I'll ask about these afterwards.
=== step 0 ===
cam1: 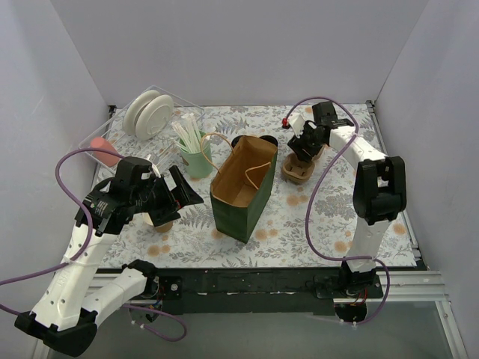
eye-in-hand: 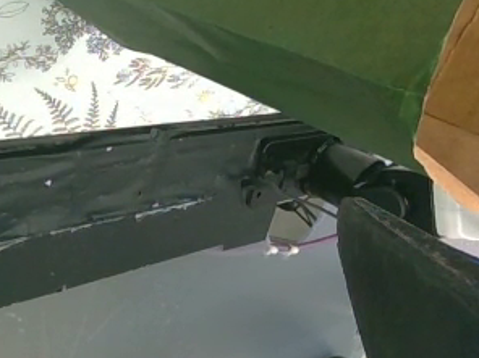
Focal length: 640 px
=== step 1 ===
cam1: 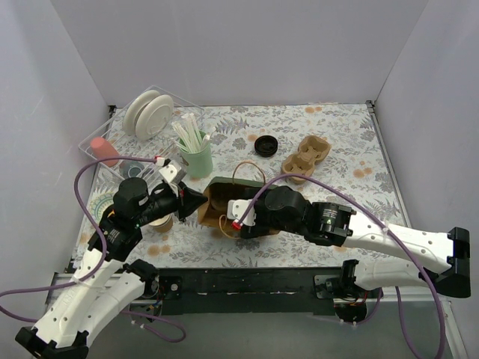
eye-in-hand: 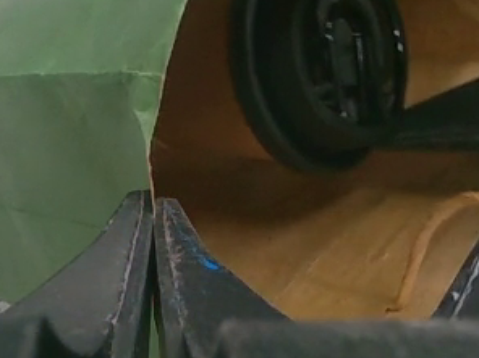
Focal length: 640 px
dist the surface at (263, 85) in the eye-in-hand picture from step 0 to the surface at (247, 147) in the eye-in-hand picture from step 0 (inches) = 14.0
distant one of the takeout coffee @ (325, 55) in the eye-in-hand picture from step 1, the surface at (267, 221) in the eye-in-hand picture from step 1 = surface at (267, 221) in the eye-in-hand picture from step 1
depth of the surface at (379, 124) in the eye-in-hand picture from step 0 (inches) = 7.2
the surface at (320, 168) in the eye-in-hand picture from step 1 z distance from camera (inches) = 9.0
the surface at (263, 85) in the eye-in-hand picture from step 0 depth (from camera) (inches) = 8.7
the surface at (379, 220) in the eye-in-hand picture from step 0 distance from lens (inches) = 5.1
